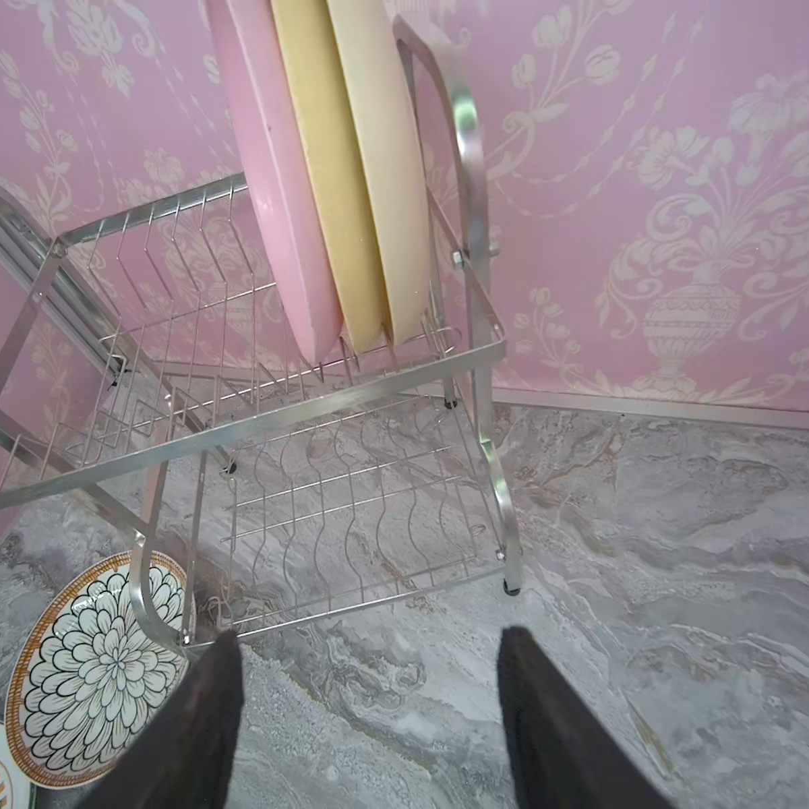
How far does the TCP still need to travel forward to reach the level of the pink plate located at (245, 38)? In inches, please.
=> approx. 6 in
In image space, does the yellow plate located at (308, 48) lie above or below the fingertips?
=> above
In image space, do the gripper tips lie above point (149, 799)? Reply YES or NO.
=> YES
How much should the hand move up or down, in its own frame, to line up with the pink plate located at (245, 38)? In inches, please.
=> 5 in up
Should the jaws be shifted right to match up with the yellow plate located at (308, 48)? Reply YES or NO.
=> NO
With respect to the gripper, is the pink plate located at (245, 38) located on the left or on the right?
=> left
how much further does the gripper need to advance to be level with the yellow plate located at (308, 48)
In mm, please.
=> approx. 145 mm
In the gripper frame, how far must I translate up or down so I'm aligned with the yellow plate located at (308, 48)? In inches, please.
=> 5 in up
